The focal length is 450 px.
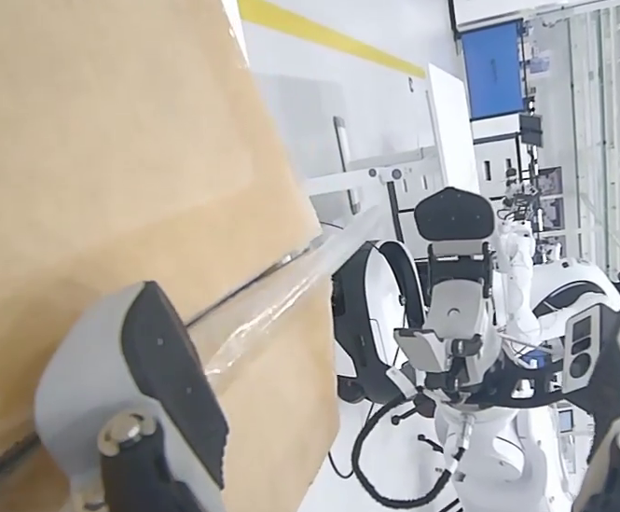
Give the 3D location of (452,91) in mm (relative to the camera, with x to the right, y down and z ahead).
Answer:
(547, -637, 1697)

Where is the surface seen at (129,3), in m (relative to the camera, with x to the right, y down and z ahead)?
(-0.058, -0.081, 0.159)

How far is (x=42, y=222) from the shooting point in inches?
4.45

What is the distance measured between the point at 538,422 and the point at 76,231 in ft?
1.276

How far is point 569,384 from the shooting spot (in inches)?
9.99

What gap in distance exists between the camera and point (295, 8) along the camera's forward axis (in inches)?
84.72

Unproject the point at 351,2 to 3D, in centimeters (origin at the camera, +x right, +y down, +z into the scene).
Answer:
(26.0, -156.9, 284.8)

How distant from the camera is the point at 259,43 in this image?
1836 millimetres

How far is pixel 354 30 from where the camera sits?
285.6 centimetres

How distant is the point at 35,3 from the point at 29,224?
0.212 feet

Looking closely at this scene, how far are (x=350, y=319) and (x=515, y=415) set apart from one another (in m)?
1.411

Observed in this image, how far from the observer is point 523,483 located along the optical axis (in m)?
0.359

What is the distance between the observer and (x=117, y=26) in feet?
0.508

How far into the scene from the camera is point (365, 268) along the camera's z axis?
5.684 ft

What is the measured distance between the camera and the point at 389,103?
330.2 cm
